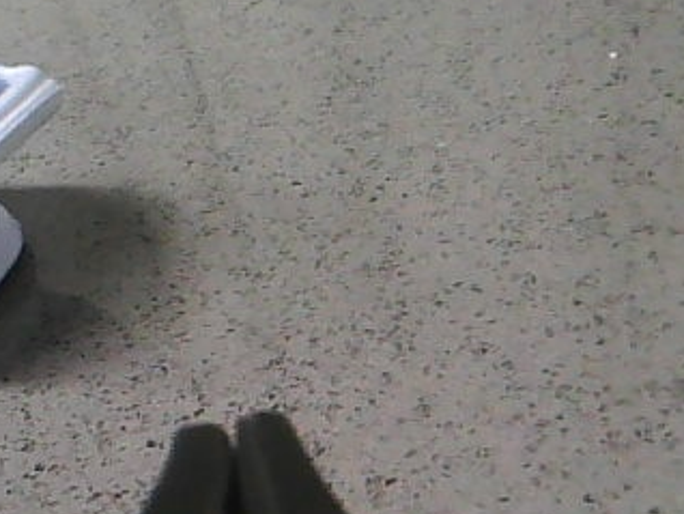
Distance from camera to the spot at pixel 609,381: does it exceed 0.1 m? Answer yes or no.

Yes

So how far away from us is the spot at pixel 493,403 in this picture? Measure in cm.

27.4 cm

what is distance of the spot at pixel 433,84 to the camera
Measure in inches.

15.8 in

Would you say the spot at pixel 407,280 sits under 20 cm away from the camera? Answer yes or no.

No

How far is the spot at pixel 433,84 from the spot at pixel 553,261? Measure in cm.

11.4 cm

